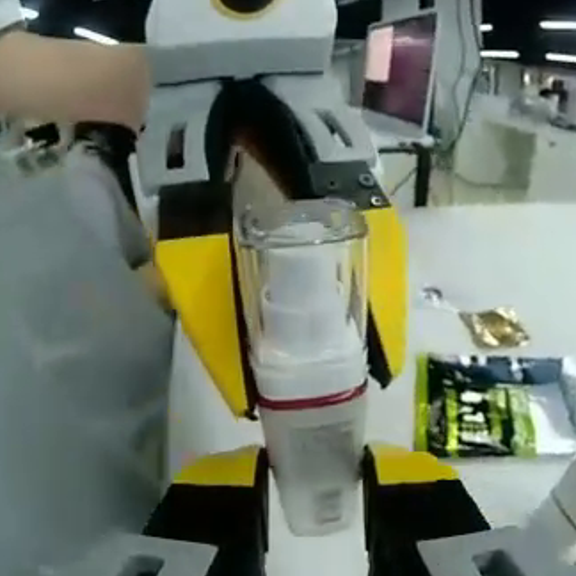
Query: The small white bottle seen at <301, 253>: how wide in centimetres?
Result: 2.7 cm
Query: What's the depth of the small white bottle seen at <301, 253> in this frame in centimetres?
Result: 7.4 cm
